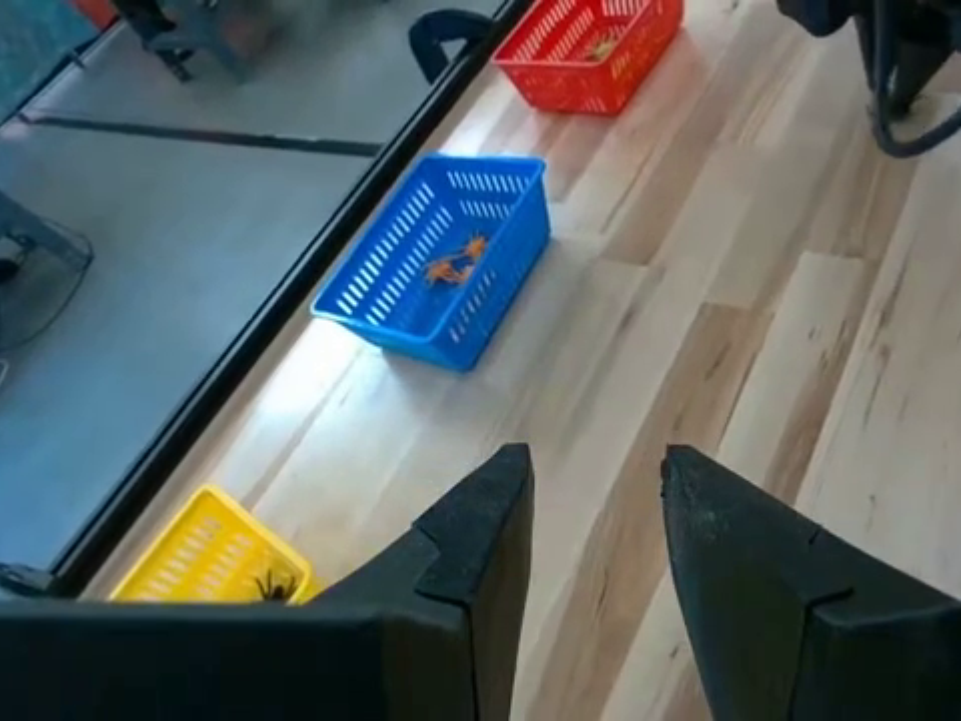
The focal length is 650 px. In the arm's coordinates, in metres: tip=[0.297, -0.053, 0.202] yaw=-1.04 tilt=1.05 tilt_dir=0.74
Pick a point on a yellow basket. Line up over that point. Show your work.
Yellow basket: pixel (217, 551)
Going straight down, the gripper lands at: (743, 711)
Offset right in the image ~ -0.283 m
Offset up in the image ~ 0.097 m
Image right, in the arm's axes = (cos(yaw), sin(yaw)) = (cos(-1.04), sin(-1.04)) = (0.506, -0.862)
Image up, in the arm's axes = (-sin(yaw), cos(yaw)) = (0.862, 0.506)
Move = offset right * image right + offset up * image up = -0.283 * (0.506, -0.862) + 0.097 * (0.862, 0.506) = (-0.060, 0.293) m
Goal = tip + move = (0.297, -0.053) + (-0.060, 0.293) = (0.237, 0.240) m
Distance to move = sqrt((-0.060)**2 + 0.293**2) = 0.299 m
Lined up to begin with (within 0.02 m)? 0.299 >= 0.02, so no
